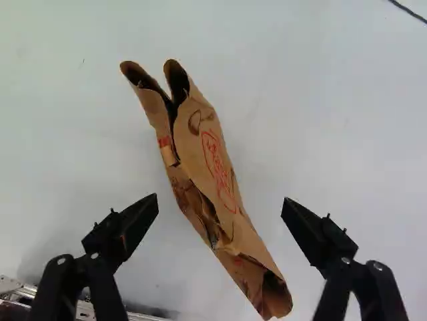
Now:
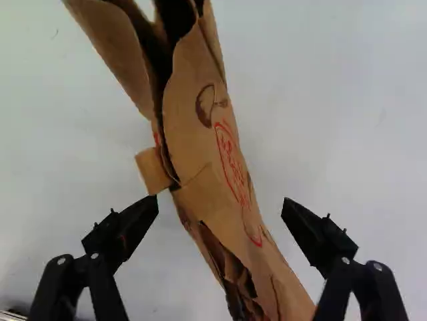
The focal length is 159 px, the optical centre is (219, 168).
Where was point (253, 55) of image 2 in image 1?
[237, 78]
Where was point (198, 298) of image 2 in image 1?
[195, 277]
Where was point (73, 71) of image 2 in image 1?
[98, 92]
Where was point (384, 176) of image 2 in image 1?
[353, 173]
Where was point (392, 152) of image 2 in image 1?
[359, 153]
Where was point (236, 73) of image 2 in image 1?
[224, 91]
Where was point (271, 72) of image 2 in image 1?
[252, 90]
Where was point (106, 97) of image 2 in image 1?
[123, 112]
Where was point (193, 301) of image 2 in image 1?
[191, 280]
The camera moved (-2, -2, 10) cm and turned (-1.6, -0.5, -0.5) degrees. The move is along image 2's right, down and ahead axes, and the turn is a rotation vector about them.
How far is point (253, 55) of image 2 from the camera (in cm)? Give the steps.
Same point in image 1: (237, 78)
Lens distortion: small
With the camera's turn undone = (237, 78) rotated by (1.6, 0.5, 0.5) degrees = (240, 72)
Disparity in y = 72 − 55 = 17 px
Pixels from centre = 72 − 168 = -96 px
Depth = (focal length × move down − pixels from centre × move ahead) ÷ disparity = (159 × (-2) − (-96) × 10) ÷ 17 = (-318 − (-960)) ÷ 17 = 642 ÷ 17 = 37.8 cm
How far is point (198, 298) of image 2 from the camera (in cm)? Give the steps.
Same point in image 1: (195, 277)
Lens distortion: small
With the camera's turn undone = (195, 277) rotated by (1.6, 0.5, 0.5) degrees = (196, 270)
Disparity in y = 270 − 298 = -28 px
Pixels from centre = 270 − 168 = 102 px
Depth = (focal length × move down − pixels from centre × move ahead) ÷ disparity = (159 × (-2) − 102 × 10) ÷ (-28) = (-318 − 1020) ÷ (-28) = -1338 ÷ (-28) = 47.8 cm
